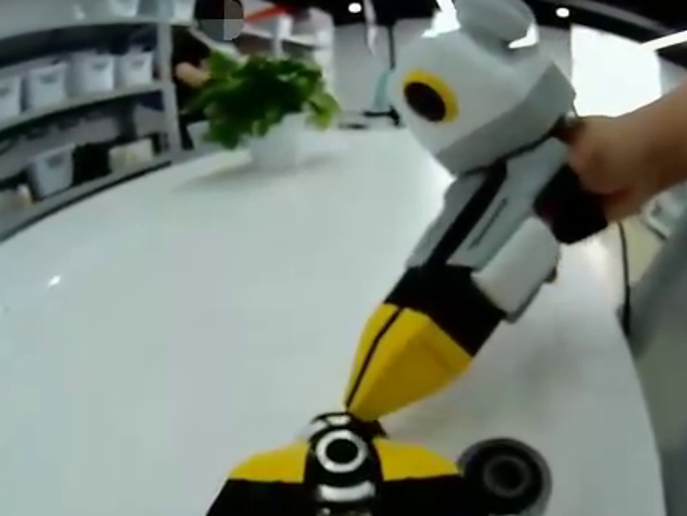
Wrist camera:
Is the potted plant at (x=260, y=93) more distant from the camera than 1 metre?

no

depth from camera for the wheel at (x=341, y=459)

The wheel at (x=341, y=459) sits about 0.112 metres away.

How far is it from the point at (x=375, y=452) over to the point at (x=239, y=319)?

My estimate is 0.158 metres.

